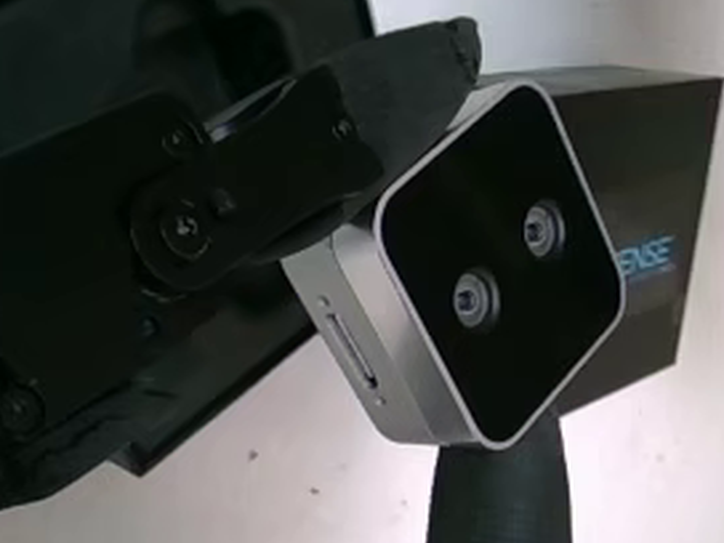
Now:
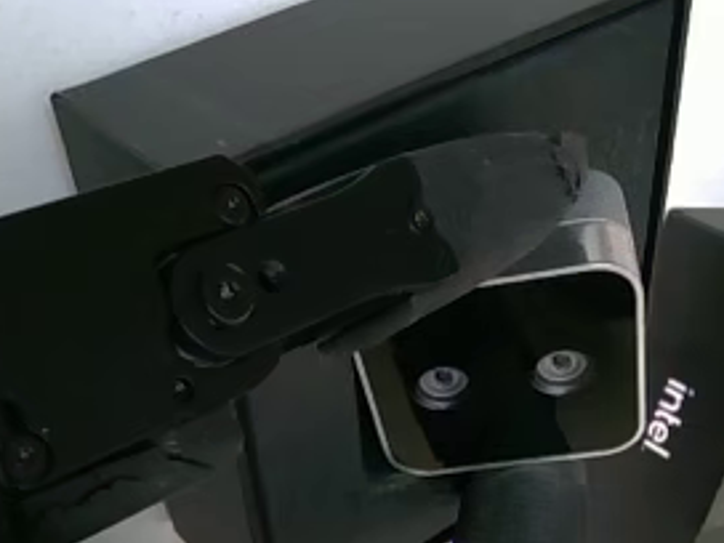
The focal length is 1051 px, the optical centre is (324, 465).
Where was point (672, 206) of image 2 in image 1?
hidden
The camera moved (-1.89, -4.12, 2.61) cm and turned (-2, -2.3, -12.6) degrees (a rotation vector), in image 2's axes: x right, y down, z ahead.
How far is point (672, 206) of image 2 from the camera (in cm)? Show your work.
Match in image 1: hidden, so can't triangulate
Depth ~ 24.2 cm
